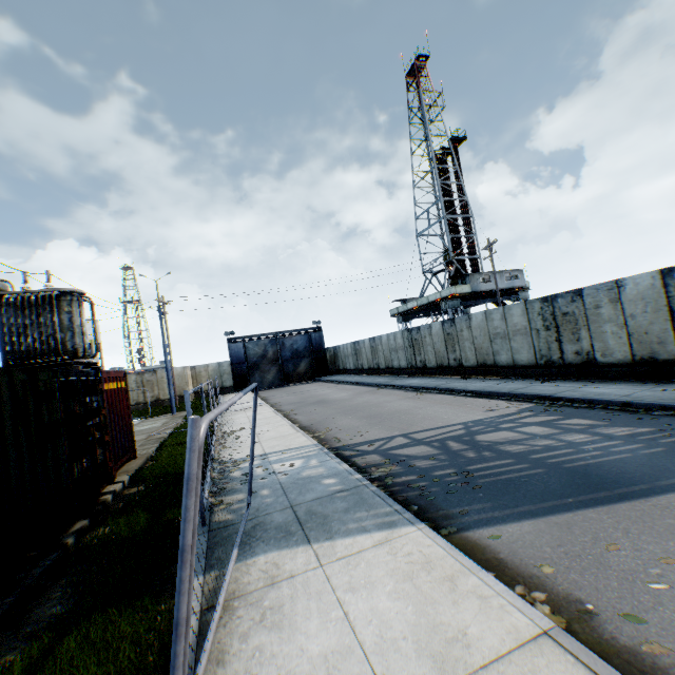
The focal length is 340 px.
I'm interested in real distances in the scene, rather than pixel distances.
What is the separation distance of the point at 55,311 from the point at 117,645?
1272 centimetres

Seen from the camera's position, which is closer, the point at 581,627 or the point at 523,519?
the point at 581,627

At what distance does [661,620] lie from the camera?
2816 millimetres

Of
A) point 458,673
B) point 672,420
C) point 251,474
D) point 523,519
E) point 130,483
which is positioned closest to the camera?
point 458,673

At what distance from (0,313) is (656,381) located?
2226 centimetres

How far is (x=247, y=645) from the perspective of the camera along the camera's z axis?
298 cm

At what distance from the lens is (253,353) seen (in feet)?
126

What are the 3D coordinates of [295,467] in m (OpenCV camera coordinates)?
(-0.96, 2.99, 7.74)

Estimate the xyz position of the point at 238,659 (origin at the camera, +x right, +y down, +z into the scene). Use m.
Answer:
(-0.83, 2.73, 2.86)

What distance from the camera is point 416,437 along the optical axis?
9375 millimetres

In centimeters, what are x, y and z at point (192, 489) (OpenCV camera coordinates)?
(-88, 92, 204)

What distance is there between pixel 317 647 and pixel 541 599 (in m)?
2.15

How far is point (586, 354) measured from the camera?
41.5 feet

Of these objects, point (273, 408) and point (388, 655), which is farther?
point (273, 408)

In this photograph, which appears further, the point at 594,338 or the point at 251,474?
the point at 594,338

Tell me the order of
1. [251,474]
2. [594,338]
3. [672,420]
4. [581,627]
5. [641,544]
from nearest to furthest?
[581,627], [641,544], [251,474], [672,420], [594,338]

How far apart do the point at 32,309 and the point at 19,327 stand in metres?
0.76

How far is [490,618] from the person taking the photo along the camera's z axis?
287 centimetres

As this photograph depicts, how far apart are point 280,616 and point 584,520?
3917 mm

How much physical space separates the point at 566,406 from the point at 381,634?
31.7ft

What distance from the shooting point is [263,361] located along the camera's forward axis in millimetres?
38719

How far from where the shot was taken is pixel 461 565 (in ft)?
11.7

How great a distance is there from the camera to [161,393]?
3212 centimetres
